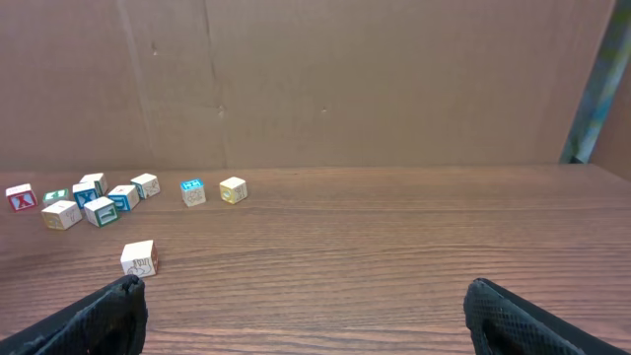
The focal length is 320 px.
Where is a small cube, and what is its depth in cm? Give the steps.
Position in the image: (233, 188)
Edges: (221, 193), (246, 187)
Size in the image = sqrt((246 - 221)^2 + (193 - 187)^2) = 26 px
Actual size: about 4.1 cm
Distance from the camera = focal length * actual size / size in the image = 320 * 4.1 / 26 = 50.5 cm
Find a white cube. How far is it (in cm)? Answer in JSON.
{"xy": [145, 182], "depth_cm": 52.3}
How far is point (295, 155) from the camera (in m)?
0.632
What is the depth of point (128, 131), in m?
0.619
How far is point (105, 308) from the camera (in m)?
0.075
